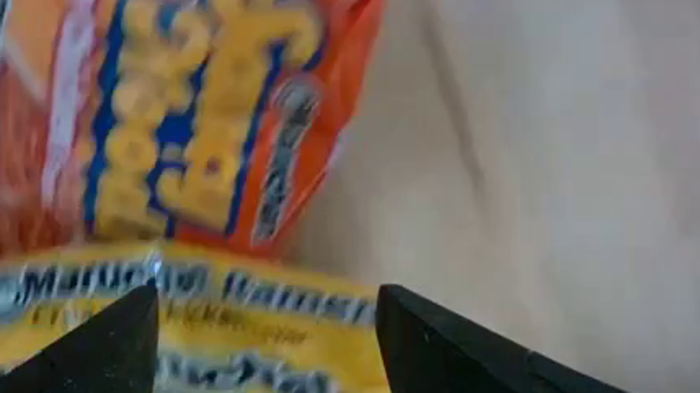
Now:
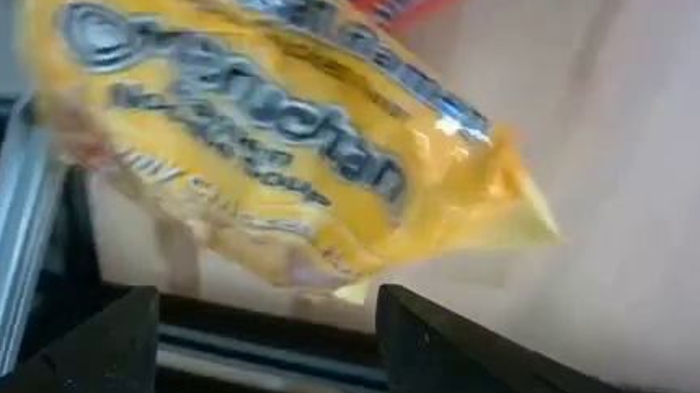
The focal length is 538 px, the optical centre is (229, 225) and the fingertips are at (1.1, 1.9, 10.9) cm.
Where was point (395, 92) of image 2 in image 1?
[288, 316]
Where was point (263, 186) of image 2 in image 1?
out of view
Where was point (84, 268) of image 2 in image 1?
out of view
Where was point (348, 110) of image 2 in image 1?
[257, 348]
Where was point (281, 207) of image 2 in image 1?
out of view
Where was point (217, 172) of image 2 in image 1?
out of view
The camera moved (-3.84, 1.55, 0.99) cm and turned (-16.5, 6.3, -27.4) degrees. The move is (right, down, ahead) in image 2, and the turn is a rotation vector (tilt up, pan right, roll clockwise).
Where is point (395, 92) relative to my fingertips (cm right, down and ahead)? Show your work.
Match in image 1: (288, 316)
Lens distortion: small
Corrected for the turn = (288, 316) rotated by (16.5, -6.3, 27.4) degrees = (219, 168)
Disparity in x = 219 - 395 = -176 px
Pixels from centre = 219 - 229 = -10 px
Depth = (focal length * move right - pixels from centre * move ahead) / disparity = (538 * (-3.84) - (-10) * 0.99) / (-176) = (-2065.92 - (-9.9)) / (-176) = -2056.02 / (-176) = 11.7 cm
Right of the camera = (x - centre x) * depth / focal length = (395 - 229) * 11.7 / 538 = 3.6 cm
Down from the camera = (y - centre y) * depth / focal length = (92 - 225) * 11.7 / 538 = -2.9 cm
From the fingertips = (right, down, depth) - fingertips = (3.6, -2.9, 11.7) - (1.1, 1.9, 10.9) = (2.5, -4.8, 0.8) cm
Between the fingers? no
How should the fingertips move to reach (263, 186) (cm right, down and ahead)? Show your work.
Match in image 1: out of view, so can't triangulate
Estimated depth: about 14.3 cm
Right of the camera = (x - centre x) * depth / focal length = (263 - 229) * 14.3 / 538 = 0.9 cm
Down from the camera = (y - centre y) * depth / focal length = (186 - 225) * 14.3 / 538 = -1.0 cm
From the fingertips = (right, down, depth) - fingertips = (0.9, -1.0, 14.3) - (1.1, 1.9, 10.9) = (-0.2, -2.9, 3.4) cm
Between the fingers? no
